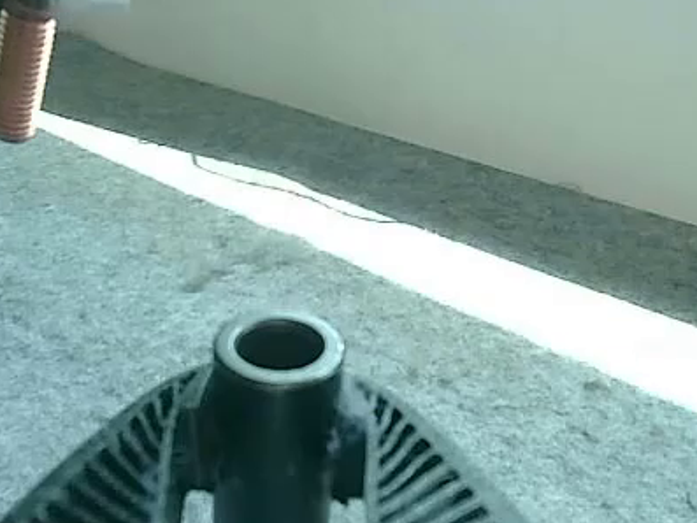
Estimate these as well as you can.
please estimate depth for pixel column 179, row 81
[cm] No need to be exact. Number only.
65
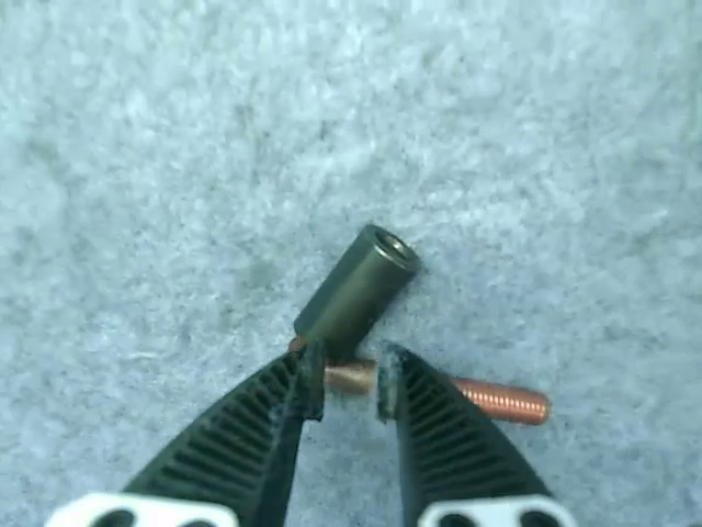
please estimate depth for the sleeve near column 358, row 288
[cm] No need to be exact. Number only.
12
